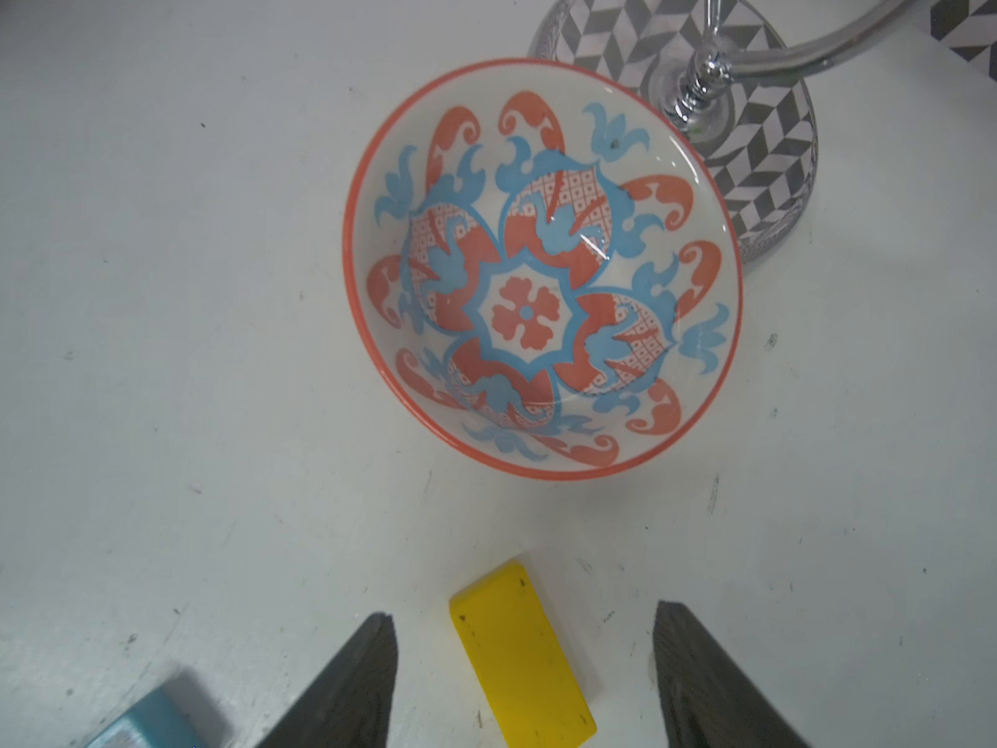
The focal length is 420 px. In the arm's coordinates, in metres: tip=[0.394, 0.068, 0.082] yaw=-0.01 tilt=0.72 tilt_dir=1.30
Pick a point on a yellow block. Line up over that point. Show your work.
Yellow block: pixel (507, 634)
Going straight down, the gripper lands at: (466, 571)
Offset right in the image ≈ 0.013 m
Offset up in the image ≈ -0.018 m
Image right, in the arm's axes = (cos(yaw), sin(yaw)) = (cos(-0.01), sin(-0.01)) = (1.000, -0.010)
Image up, in the arm's axes = (-sin(yaw), cos(yaw)) = (0.010, 1.000)
Move = offset right · image right + offset up · image up = 0.013 · (1.000, -0.010) + (-0.018) · (0.010, 1.000) = (0.013, -0.018) m
Goal = tip + move = (0.394, 0.068) + (0.013, -0.018) = (0.407, 0.050) m
Length of the move = √(0.013² + (-0.018)²) = 0.022 m
Lined up already (within 0.02 m)? 0.022 ≥ 0.02, so no
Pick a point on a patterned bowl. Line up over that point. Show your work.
Patterned bowl: pixel (544, 271)
Going straight down, the gripper lands at: (466, 571)
Offset right in the image ≈ 0.027 m
Offset up in the image ≈ 0.110 m
Image right, in the arm's axes = (cos(yaw), sin(yaw)) = (cos(-0.01), sin(-0.01)) = (1.000, -0.010)
Image up, in the arm's axes = (-sin(yaw), cos(yaw)) = (0.010, 1.000)
Move = offset right · image right + offset up · image up = 0.027 · (1.000, -0.010) + 0.110 · (0.010, 1.000) = (0.028, 0.110) m
Goal = tip + move = (0.394, 0.068) + (0.028, 0.110) = (0.422, 0.178) m
Length of the move = √(0.028² + 0.110²) = 0.114 m
Lined up already (within 0.02 m)? 0.114 ≥ 0.02, so no
